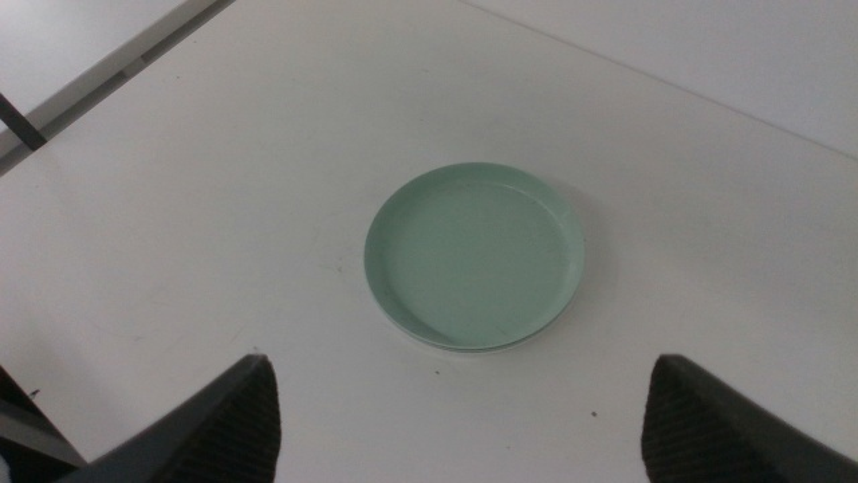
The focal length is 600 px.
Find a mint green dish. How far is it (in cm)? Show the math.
Pixel: (475, 248)
Opposite edges: (365, 257), (582, 257)
Size in pixels = 582 - 365 = 217 px
Actual size ~ 18.6 cm
Distance from the camera = focal length * actual size / size in pixels = 600 * 18.6 / 217 = 51.4 cm
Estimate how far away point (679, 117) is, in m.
0.604
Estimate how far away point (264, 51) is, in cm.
72.2
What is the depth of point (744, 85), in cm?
56.4
